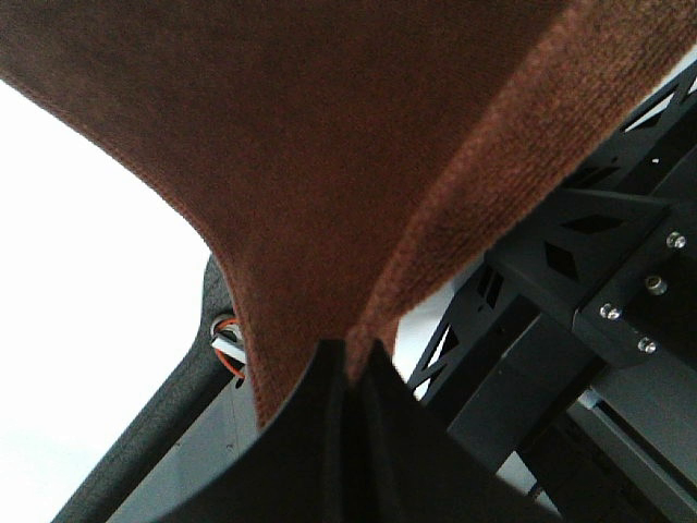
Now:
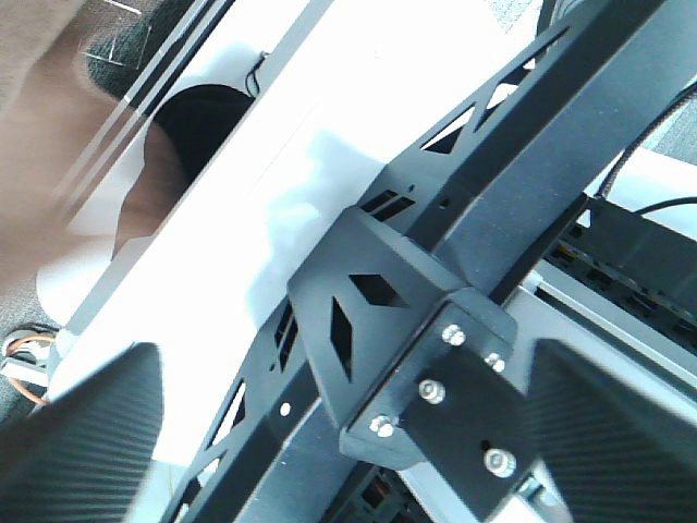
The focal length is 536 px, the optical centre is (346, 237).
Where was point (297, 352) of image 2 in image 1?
[507, 292]
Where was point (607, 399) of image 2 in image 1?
on the gripper
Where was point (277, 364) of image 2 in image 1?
[485, 305]
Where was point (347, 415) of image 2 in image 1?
[580, 301]
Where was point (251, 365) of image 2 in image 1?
[454, 314]
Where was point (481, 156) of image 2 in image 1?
[690, 120]
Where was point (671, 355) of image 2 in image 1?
out of view
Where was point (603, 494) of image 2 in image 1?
on the gripper
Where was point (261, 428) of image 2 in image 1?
[478, 347]
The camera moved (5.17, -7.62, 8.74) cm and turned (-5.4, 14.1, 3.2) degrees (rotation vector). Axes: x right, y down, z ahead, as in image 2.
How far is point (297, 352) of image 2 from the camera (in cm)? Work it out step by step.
Match in image 1: (507, 292)
Lens distortion: small
Without the rotation = (507, 292) rotated by (5.4, -14.1, -3.2) degrees = (371, 235)
Disparity in y = 235 - 352 = -117 px
Pixels from centre = 235 - 237 = -2 px
Depth = (focal length * move down - pixels from centre * move ahead) / disparity = (536 * (-7.62) - (-2) * 8.74) / (-117) = (-4084.32 - (-17.48)) / (-117) = -4066.84 / (-117) = 34.8 cm
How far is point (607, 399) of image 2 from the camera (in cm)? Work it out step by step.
Match in image 1: it moves with the camera, so can't triangulate
Estimated depth ~ 9.1 cm
